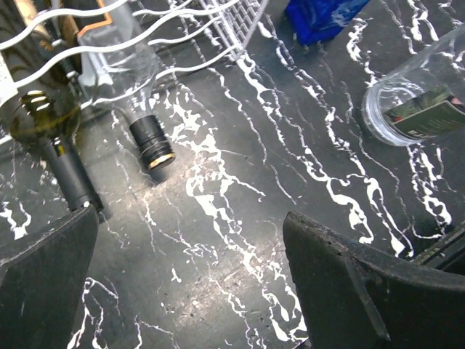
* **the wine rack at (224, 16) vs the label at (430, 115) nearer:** label
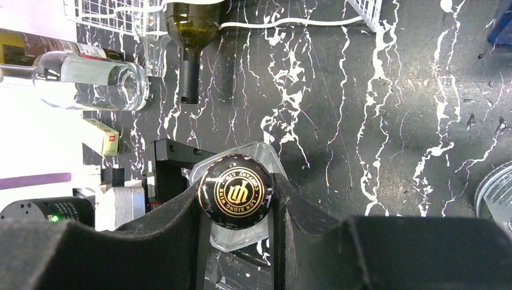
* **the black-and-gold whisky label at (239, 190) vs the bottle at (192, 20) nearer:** black-and-gold whisky label
